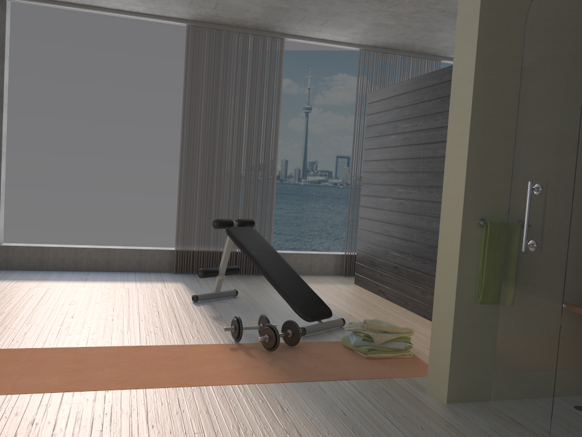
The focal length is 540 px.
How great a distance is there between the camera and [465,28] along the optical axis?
2.82m

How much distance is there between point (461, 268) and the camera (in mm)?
2801

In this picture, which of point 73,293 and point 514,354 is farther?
point 73,293

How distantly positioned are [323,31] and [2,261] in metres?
4.18

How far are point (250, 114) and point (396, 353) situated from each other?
11.5 ft

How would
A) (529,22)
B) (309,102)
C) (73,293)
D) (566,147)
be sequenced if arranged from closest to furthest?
1. (566,147)
2. (529,22)
3. (73,293)
4. (309,102)

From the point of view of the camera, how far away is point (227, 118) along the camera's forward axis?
6.08 m

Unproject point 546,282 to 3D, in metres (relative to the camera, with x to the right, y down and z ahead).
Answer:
(1.05, 0.26, 2.25)

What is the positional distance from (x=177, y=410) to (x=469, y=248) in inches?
65.0

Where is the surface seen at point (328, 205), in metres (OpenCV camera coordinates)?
(2.43, -0.89, 35.72)

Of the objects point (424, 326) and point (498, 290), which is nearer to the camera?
point (498, 290)

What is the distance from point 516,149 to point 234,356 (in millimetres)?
2010

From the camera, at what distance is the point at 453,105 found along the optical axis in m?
2.90

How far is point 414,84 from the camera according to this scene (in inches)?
199

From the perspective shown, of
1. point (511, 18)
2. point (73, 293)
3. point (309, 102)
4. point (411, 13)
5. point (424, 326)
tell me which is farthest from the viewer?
point (309, 102)

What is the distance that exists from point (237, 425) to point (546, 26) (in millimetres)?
2185

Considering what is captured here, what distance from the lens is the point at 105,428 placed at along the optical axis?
231cm

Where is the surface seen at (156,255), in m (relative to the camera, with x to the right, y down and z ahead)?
(-1.50, 0.41, 6.04)

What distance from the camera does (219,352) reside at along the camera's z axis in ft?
11.2

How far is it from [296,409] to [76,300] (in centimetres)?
263

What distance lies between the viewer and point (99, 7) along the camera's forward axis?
555 cm

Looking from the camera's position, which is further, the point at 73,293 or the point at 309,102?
the point at 309,102

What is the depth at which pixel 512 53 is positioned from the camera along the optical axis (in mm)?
2786
